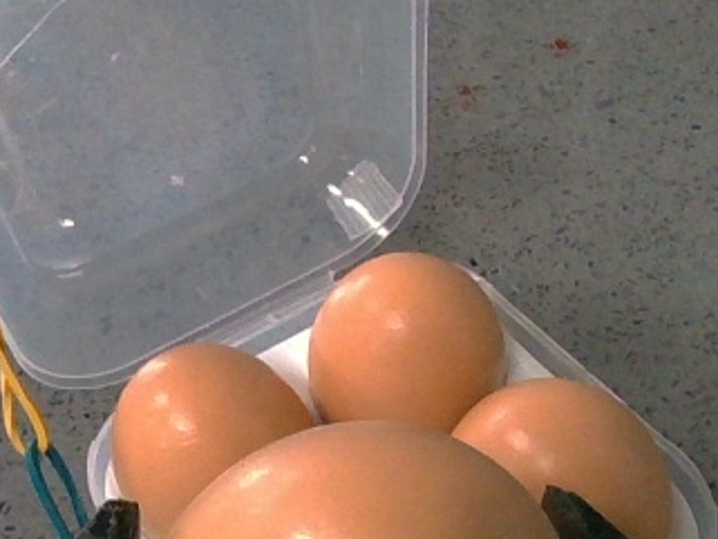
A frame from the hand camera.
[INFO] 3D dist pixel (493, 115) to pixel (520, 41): 2.1 inches
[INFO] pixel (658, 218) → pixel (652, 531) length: 6.0 inches
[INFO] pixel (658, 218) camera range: 11.1 inches
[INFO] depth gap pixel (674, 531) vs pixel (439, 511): 2.8 inches
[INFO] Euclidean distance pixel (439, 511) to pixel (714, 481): 5.9 inches
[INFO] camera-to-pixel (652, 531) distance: 5.7 inches
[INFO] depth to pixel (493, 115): 13.1 inches
